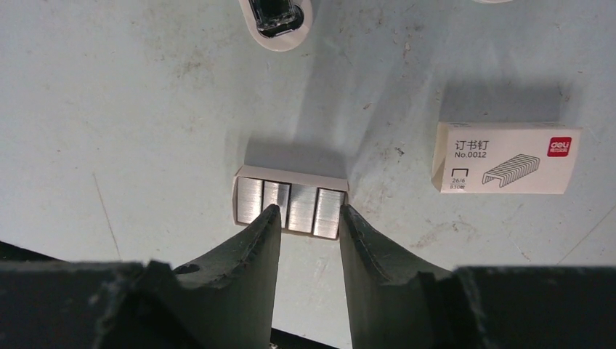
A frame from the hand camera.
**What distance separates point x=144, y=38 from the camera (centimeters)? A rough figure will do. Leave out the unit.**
14

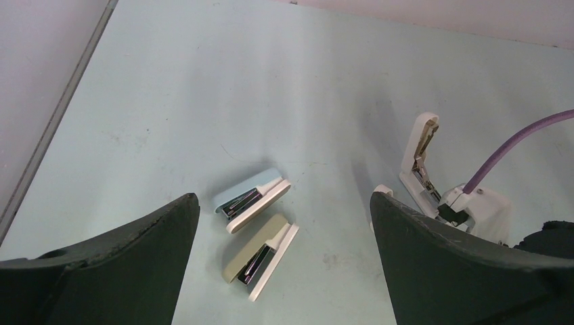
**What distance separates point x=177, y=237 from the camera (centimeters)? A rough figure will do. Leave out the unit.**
12

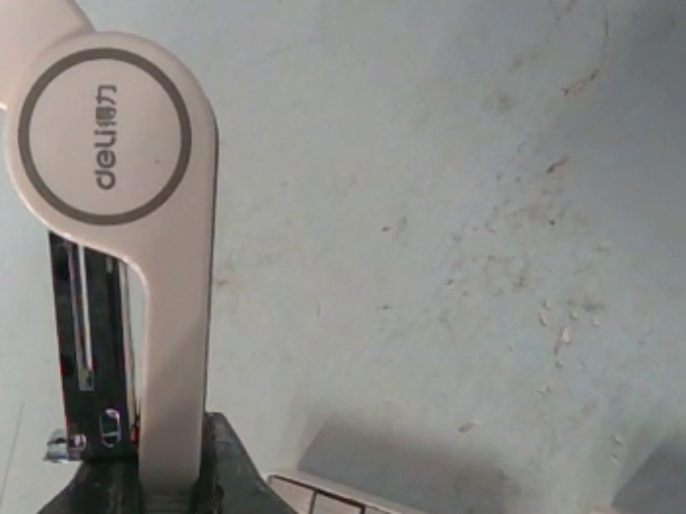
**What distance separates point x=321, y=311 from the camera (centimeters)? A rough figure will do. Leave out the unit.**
22

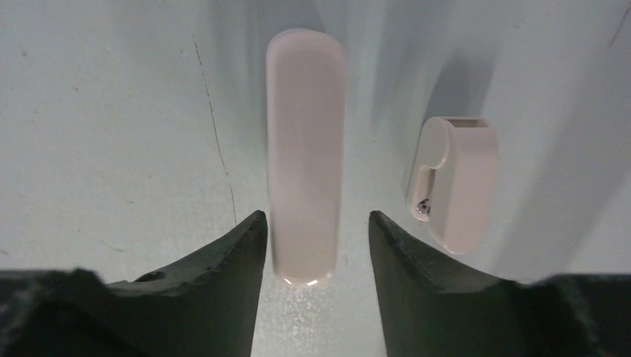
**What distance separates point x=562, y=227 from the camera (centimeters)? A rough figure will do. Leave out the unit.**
23

